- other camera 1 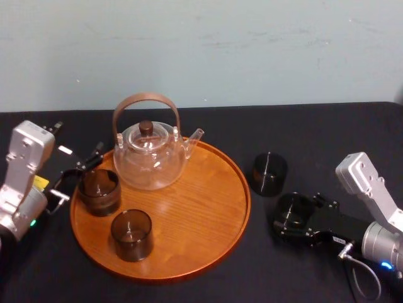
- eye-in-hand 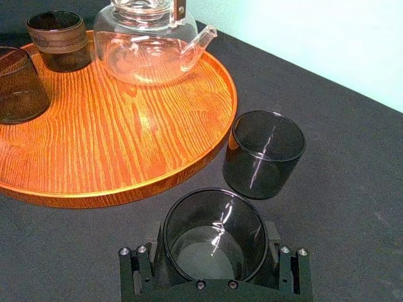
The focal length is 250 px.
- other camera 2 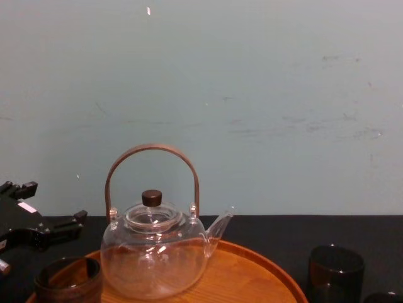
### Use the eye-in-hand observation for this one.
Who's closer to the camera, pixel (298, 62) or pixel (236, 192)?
Looking at pixel (298, 62) and pixel (236, 192), the camera sits closer to pixel (236, 192).

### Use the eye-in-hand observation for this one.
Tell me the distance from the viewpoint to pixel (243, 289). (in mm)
In camera coordinates, pixel (243, 289) has a depth of 119 mm.

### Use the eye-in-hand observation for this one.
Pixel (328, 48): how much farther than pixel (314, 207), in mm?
Depth-wise, pixel (328, 48) exceeds pixel (314, 207) by 147 mm.

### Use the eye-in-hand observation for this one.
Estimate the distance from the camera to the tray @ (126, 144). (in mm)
The tray @ (126, 144) is at a depth of 270 mm.

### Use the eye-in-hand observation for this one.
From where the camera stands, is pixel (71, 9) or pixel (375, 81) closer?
Weighing pixel (71, 9) against pixel (375, 81) for camera distance, the nearer is pixel (375, 81).

